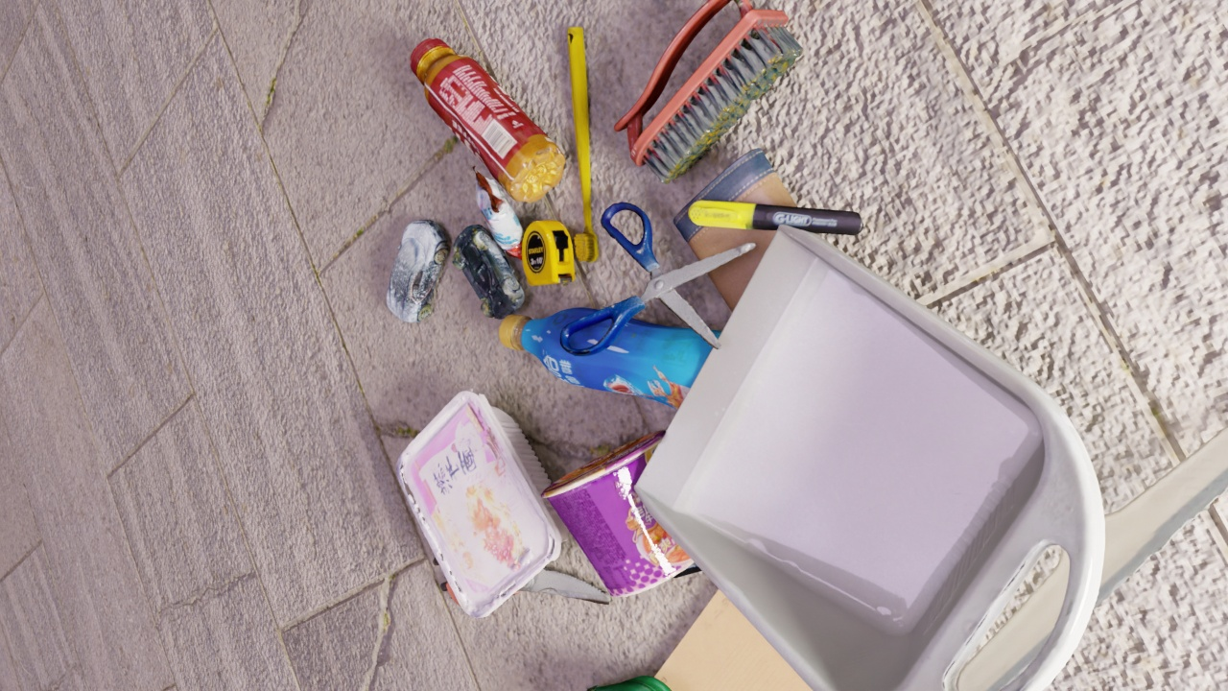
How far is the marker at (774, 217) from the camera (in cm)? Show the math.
Opposite edges: (687, 213), (862, 221)
Physical size across the view ≈ 11.8 cm
Size in pixels = sqrt((862 - 687)^2 + (221 - 213)^2) = 175 px
Focal length ≈ 880 px
Depth = focal length * physical size / size in pixels = 880 * 11.8 / 175 = 59.3 cm
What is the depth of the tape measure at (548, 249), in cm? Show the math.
Opposite edges: (548, 220), (548, 285)
Physical size across the view ≈ 5.5 cm
Size in pixels = 285 - 220 = 65 px
Depth = focal length * physical size / size in pixels = 880 * 5.5 / 65 = 74.5 cm
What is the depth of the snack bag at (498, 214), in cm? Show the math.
Opposite edges: (477, 171), (519, 258)
Physical size across the view ≈ 8.2 cm
Size in pixels = sqrt((519 - 477)^2 + (258 - 171)^2) = 97 px
Depth = focal length * physical size / size in pixels = 880 * 8.2 / 97 = 74.4 cm
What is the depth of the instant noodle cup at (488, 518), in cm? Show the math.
Opposite edges: (437, 413), (524, 586)
Physical size across the view ≈ 17.6 cm
Size in pixels = sqrt((524 - 437)^2 + (586 - 413)^2) = 194 px
Depth = focal length * physical size / size in pixels = 880 * 17.6 / 194 = 79.8 cm
